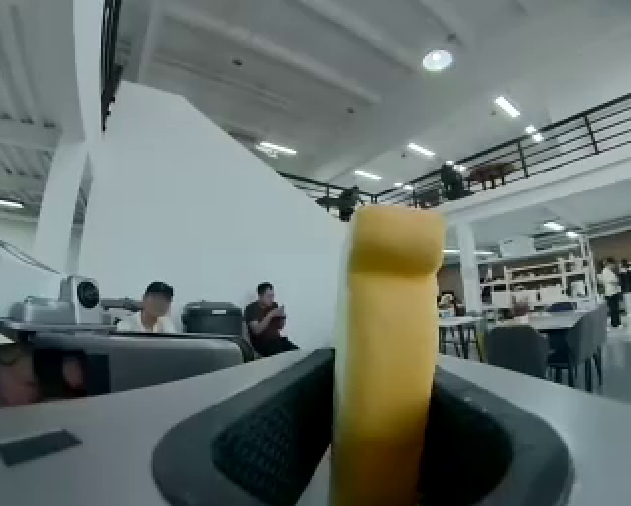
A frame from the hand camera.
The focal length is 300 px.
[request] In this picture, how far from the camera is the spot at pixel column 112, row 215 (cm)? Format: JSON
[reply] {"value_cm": 276.0}
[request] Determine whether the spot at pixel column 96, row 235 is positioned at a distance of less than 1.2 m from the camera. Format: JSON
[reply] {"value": false}
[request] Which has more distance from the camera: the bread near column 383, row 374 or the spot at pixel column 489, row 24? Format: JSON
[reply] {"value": "spot at pixel column 489, row 24"}
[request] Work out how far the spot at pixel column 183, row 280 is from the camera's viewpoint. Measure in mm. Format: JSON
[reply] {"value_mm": 3050}
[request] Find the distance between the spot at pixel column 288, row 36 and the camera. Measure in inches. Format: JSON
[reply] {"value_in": 176.5}
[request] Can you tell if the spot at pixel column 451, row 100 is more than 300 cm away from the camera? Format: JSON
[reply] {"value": true}
